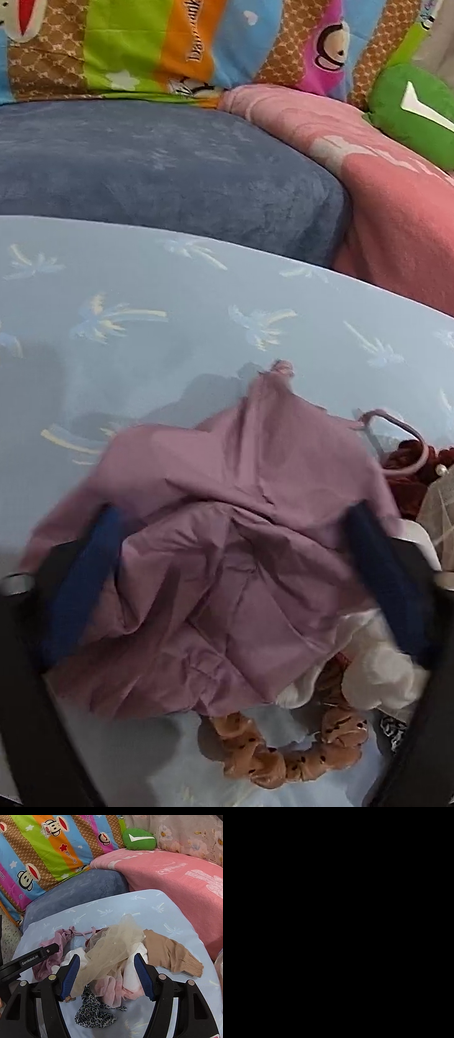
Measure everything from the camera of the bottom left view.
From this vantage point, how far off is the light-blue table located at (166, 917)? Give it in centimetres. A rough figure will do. About 25 cm.
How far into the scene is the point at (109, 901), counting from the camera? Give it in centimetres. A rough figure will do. Roughly 37 cm.
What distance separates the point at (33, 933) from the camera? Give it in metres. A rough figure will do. Maybe 0.37 m.
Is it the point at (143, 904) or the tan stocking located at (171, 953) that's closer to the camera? The tan stocking located at (171, 953) is closer to the camera.
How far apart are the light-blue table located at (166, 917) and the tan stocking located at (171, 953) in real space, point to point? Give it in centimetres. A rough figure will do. It's about 12 cm.
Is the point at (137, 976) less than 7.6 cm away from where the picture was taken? nope
